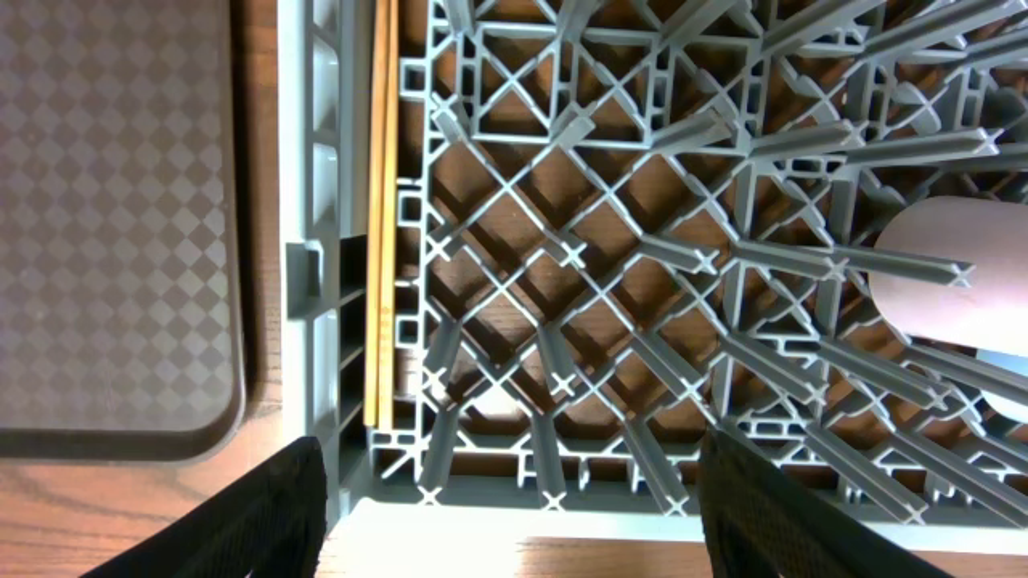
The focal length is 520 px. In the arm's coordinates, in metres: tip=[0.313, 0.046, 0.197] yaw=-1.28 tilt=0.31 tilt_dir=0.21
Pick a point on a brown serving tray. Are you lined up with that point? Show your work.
Brown serving tray: pixel (122, 392)
Going straight down, the gripper lands at: (501, 303)
Error right in the image ~ -0.223 m
Error up in the image ~ -0.055 m
Image right, in the arm's axes = (cos(yaw), sin(yaw)) = (cos(-1.28), sin(-1.28)) = (0.287, -0.958)
Image up, in the arm's axes = (-sin(yaw), cos(yaw)) = (0.958, 0.287)
Move = error right * image right + error up * image up = -0.223 * (0.287, -0.958) + (-0.055) * (0.958, 0.287) = (-0.117, 0.198) m
Target = tip + move = (0.313, 0.046) + (-0.117, 0.198) = (0.196, 0.244) m
Distance to move = sqrt((-0.117)**2 + 0.198**2) = 0.230 m
Lined up (within 0.02 m)? 0.230 >= 0.02, so no
